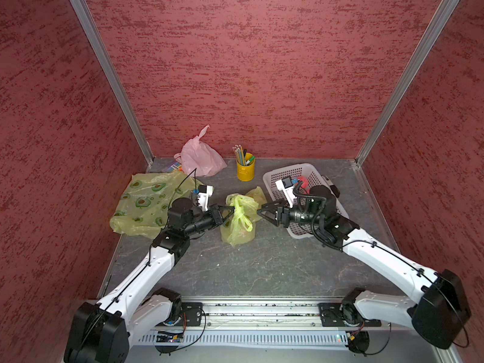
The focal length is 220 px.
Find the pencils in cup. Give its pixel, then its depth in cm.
(240, 153), 104.0 cm
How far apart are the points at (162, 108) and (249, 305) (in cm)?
91.2
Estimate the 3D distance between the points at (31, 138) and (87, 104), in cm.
25.7
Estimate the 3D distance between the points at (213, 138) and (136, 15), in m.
0.576
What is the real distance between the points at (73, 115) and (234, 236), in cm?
66.7
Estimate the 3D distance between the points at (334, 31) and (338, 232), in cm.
69.8
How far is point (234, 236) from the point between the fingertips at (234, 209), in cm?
10.0
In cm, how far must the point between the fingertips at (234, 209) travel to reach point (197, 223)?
14.5
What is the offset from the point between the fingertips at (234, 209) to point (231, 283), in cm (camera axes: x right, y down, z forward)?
-1.7, 28.9, 6.8
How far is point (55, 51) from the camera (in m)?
0.643
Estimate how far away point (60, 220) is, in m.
0.662
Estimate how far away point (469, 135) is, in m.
0.662
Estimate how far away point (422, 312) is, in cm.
42.4
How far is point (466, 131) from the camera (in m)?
0.671
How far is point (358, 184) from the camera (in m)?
1.135
